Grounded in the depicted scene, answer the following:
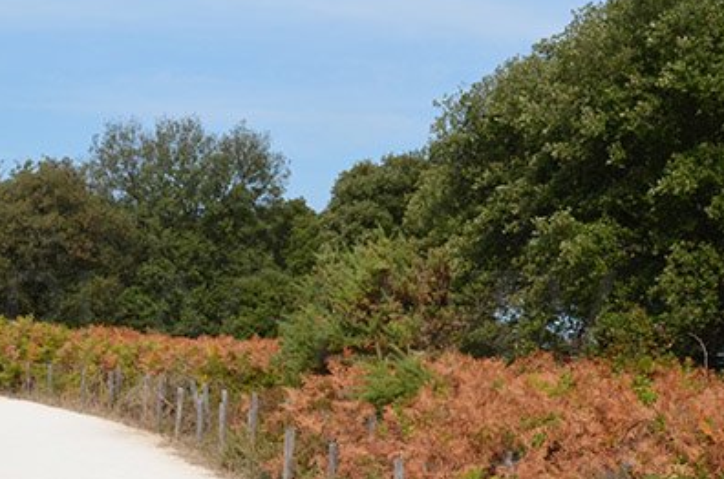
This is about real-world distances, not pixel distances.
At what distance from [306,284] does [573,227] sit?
16.2ft

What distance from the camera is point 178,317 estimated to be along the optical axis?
52939 millimetres

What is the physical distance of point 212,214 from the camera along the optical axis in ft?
196

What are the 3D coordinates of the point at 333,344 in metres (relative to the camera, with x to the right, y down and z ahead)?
(-0.46, 1.70, 16.36)

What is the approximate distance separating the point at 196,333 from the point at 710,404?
44.8 metres

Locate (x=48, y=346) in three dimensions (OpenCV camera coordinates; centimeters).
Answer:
(-1046, 354, 3297)

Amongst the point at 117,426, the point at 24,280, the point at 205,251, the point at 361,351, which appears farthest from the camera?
the point at 205,251

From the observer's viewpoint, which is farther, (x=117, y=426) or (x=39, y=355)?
(x=39, y=355)

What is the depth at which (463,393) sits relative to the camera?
1046 cm

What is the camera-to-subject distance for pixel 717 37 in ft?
63.9

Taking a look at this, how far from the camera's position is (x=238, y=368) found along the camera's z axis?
797 inches

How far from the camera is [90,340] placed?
30668 mm

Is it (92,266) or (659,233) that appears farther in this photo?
(92,266)

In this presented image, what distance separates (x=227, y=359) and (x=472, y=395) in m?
11.2

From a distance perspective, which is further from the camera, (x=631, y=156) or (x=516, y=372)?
(x=631, y=156)

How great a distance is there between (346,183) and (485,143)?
25.5 meters

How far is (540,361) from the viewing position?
15151 millimetres

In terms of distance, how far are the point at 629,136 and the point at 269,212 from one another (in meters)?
43.6

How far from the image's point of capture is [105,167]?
204ft

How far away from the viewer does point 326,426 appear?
13198 mm

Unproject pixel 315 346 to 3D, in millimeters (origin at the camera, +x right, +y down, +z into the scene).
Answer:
(-775, 1775, 16778)

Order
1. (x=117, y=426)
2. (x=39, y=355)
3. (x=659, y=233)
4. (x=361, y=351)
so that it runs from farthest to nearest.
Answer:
(x=39, y=355) > (x=117, y=426) > (x=659, y=233) > (x=361, y=351)

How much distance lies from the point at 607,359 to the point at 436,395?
6.70 meters
